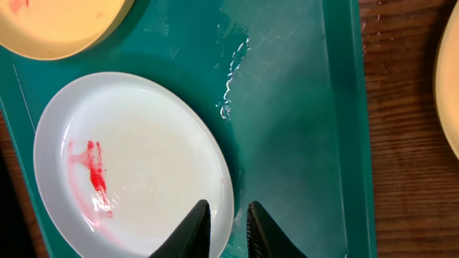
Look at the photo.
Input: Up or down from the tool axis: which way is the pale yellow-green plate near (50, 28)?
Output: up
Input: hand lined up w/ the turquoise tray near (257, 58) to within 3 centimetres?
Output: nope
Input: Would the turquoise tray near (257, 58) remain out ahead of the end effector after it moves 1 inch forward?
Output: yep
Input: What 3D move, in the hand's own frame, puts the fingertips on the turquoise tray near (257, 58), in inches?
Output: right by 0.8 inches; up by 1.9 inches; forward by 3.7 inches
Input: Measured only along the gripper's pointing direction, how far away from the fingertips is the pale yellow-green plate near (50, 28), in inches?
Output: 5.5 inches
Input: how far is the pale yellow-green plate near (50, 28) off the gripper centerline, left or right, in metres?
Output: left by 0.150 metres
